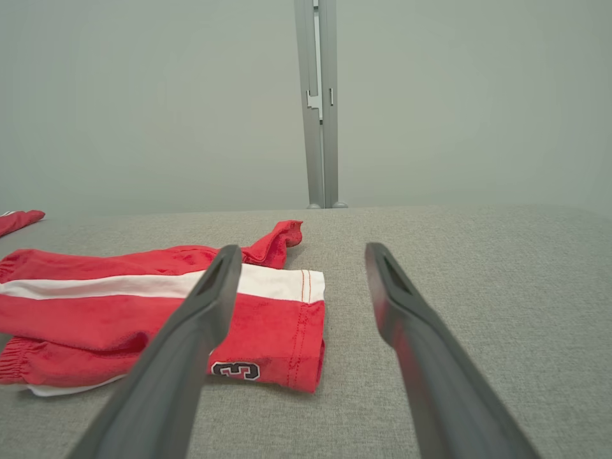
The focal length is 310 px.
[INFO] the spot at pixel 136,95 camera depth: 27.2 in
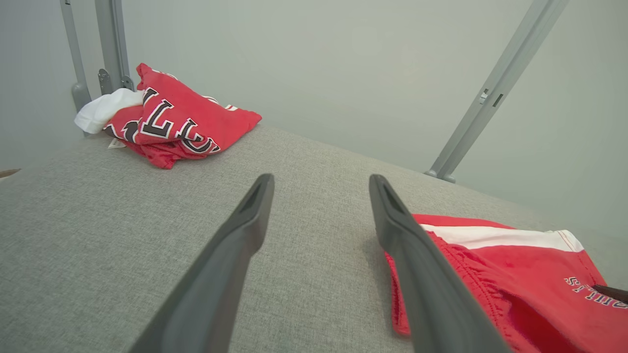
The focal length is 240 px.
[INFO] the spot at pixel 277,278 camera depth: 7.6 in
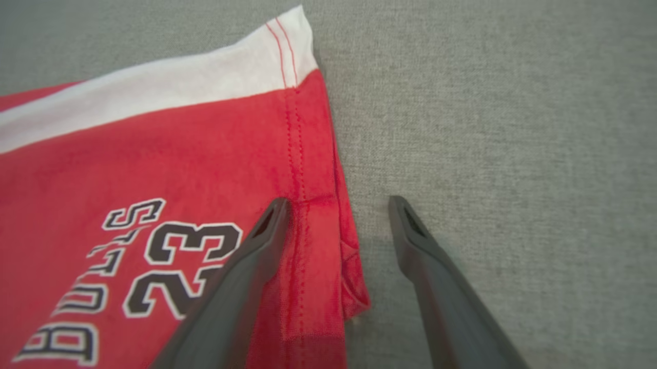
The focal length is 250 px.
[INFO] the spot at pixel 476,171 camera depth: 3.9 in
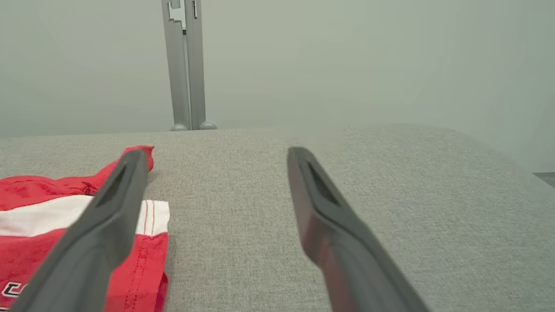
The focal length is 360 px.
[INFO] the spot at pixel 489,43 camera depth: 32.0 in
